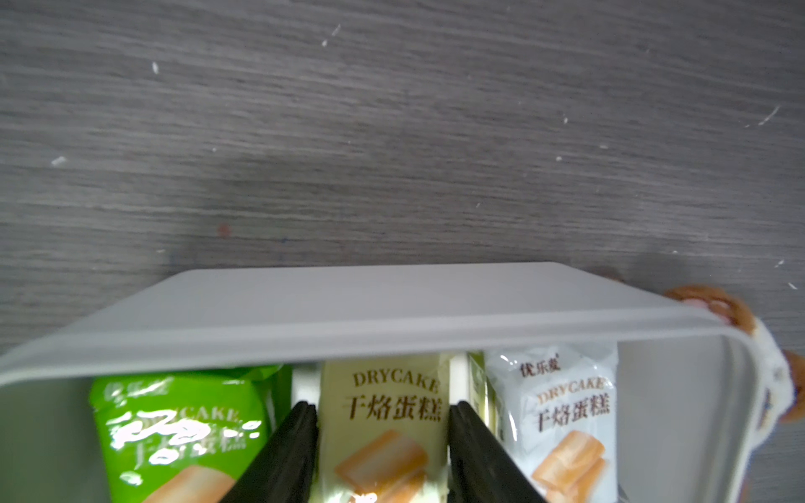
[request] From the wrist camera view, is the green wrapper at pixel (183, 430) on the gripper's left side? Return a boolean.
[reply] true
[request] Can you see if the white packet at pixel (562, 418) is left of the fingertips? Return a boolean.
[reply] false
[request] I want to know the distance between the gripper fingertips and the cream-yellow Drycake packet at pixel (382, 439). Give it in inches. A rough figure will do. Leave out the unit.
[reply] 1
